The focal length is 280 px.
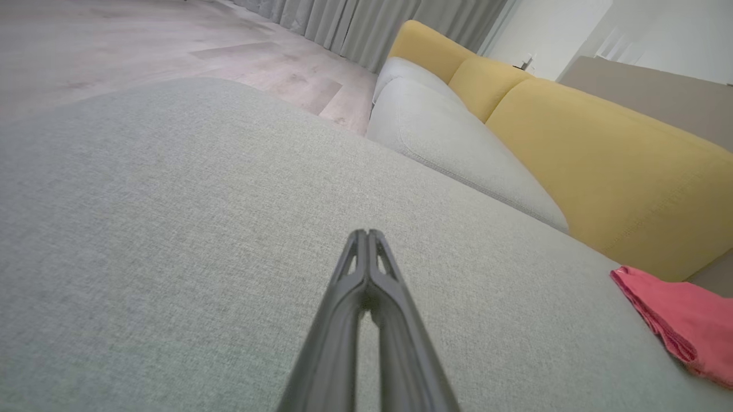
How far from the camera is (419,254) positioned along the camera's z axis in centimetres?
25.6

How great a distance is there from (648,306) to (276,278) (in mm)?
480

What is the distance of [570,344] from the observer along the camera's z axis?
0.252 metres

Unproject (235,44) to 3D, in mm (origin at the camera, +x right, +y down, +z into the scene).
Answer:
(-881, -1171, 1844)

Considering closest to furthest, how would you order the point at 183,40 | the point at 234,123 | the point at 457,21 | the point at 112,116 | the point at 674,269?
the point at 112,116, the point at 234,123, the point at 674,269, the point at 183,40, the point at 457,21

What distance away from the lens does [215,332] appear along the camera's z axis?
0.481 ft

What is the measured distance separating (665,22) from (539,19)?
943 millimetres

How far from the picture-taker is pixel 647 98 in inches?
40.86

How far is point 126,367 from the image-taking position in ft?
0.403

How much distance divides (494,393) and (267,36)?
3.026 m

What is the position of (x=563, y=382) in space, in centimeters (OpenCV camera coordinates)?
(16.0, 13.3, 21.8)

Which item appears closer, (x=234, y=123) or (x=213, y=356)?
(x=213, y=356)

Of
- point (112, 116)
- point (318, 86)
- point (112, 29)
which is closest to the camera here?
point (112, 116)

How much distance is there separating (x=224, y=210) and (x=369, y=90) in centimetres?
258.8

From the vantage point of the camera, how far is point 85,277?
0.138 meters

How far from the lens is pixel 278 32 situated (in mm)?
2803

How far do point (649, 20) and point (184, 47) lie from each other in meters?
2.510

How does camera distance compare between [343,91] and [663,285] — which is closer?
[663,285]

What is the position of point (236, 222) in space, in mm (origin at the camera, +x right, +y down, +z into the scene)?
(-93, 3, 200)

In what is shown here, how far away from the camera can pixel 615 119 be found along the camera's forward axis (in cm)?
82.3

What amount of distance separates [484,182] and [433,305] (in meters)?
0.526

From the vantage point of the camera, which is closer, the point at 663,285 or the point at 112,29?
the point at 663,285

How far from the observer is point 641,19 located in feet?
4.611
